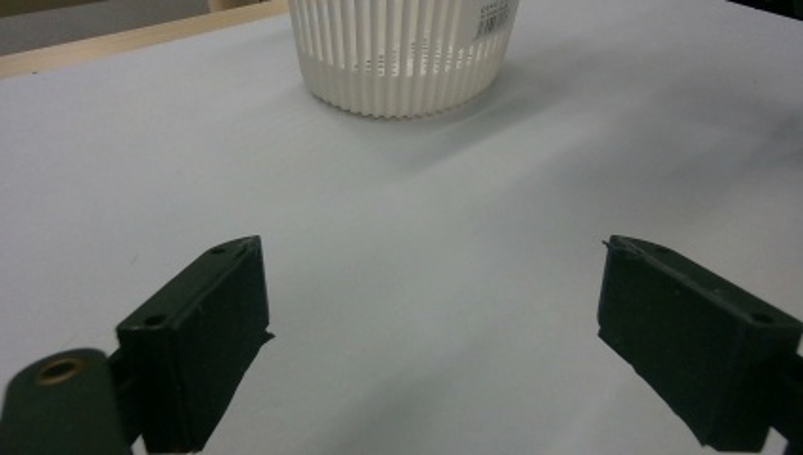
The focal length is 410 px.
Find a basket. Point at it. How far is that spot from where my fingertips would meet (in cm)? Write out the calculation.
Where the fingertips would meet: at (436, 255), depth ≈ 11.4 cm
Basket: at (402, 52), depth ≈ 22.9 cm
Ahead = object depth − fingertip depth = 22.9 − 11.4 = 11.5 cm
Right of the fingertips ≈ -0.9 cm
Down from the fingertips ≈ -10.6 cm
Straight-line distance = √(ahead² + right² + down²) = √(11.5² + (-0.9)² + (-10.6)²) = 15.7 cm
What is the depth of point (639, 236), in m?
0.205
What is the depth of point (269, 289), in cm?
17.3
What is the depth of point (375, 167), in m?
0.232
